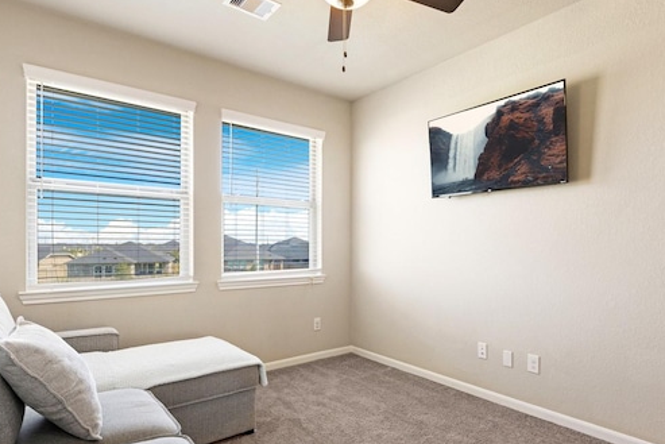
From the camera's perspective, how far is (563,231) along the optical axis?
251 cm

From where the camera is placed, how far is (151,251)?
3.31 metres

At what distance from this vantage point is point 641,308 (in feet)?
6.98

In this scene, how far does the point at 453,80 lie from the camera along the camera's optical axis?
3.28 meters

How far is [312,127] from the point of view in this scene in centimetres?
411

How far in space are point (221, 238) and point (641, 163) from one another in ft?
9.93

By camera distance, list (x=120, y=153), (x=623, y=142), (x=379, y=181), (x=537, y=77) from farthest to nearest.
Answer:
1. (x=379, y=181)
2. (x=120, y=153)
3. (x=537, y=77)
4. (x=623, y=142)

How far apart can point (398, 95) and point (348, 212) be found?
126cm

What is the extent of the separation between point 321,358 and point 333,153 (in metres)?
2.06

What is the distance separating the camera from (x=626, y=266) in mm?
2201

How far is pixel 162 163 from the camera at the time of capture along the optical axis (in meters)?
3.37

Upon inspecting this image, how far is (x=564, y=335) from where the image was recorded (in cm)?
247

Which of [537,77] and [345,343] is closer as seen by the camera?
[537,77]

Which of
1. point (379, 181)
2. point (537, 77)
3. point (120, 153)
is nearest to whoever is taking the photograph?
point (537, 77)

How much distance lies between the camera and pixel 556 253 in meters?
2.54

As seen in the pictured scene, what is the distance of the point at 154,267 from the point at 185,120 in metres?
1.19

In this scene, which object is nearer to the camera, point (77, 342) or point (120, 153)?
point (77, 342)

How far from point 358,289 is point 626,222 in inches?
101

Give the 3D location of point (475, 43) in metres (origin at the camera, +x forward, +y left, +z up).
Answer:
(3.07, -1.07, 1.32)

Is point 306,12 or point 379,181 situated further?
point 379,181

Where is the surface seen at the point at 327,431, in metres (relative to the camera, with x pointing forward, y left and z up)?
(2.46, 0.03, -1.28)

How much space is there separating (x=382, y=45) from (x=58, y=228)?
262 cm

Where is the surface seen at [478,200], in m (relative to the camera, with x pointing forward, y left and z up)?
(3.06, -1.11, 0.16)
